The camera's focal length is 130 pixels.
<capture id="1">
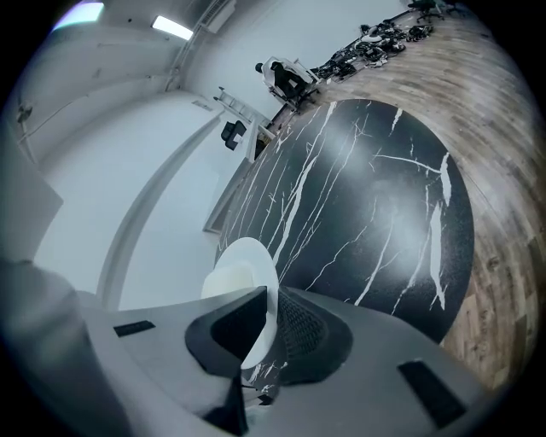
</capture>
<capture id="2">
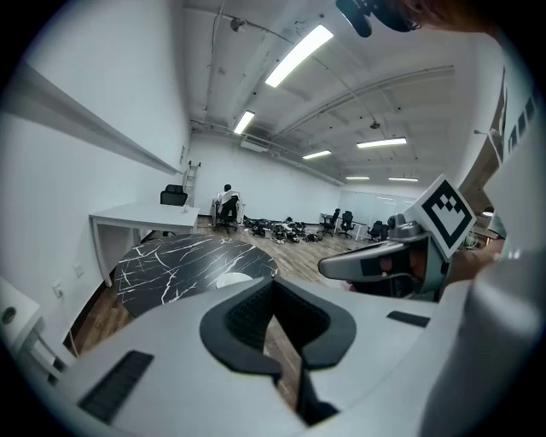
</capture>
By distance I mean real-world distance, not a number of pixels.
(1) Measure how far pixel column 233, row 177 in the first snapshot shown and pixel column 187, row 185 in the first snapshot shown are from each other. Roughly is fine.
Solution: approximately 103 centimeters
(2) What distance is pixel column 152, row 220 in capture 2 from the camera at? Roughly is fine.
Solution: approximately 84 centimeters
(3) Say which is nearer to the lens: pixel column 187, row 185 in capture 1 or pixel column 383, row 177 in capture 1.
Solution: pixel column 383, row 177 in capture 1
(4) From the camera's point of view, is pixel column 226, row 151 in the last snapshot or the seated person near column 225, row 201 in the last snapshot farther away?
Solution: pixel column 226, row 151 in the last snapshot
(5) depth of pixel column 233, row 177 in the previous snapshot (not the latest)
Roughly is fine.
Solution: approximately 79 centimeters
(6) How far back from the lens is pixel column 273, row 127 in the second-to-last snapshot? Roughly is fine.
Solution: approximately 316 centimeters
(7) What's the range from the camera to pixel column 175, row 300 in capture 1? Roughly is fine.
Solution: approximately 83 centimeters
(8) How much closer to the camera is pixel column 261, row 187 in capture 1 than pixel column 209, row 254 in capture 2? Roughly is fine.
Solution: 24 centimeters
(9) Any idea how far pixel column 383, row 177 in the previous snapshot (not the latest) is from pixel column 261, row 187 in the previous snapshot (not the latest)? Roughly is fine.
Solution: approximately 34 centimeters
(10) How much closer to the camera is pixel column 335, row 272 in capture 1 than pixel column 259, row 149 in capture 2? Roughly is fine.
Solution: 424 centimeters
